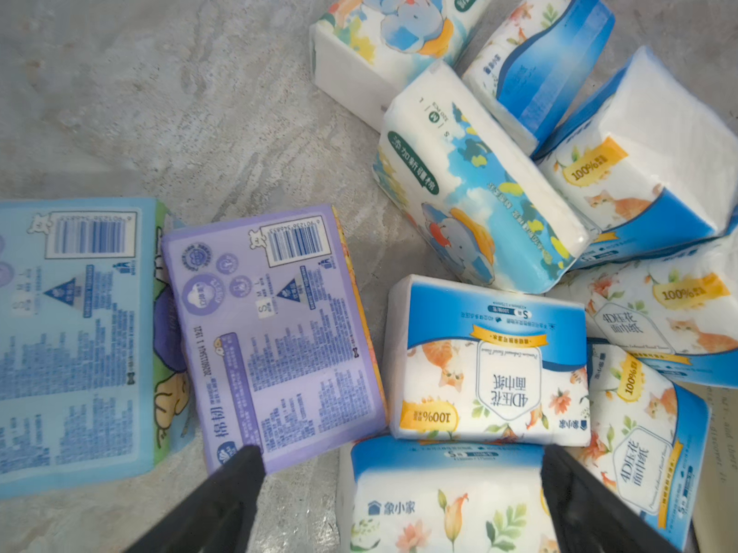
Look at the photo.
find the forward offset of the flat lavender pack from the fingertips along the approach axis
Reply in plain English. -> Approximately 80 millimeters.
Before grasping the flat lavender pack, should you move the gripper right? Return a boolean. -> False
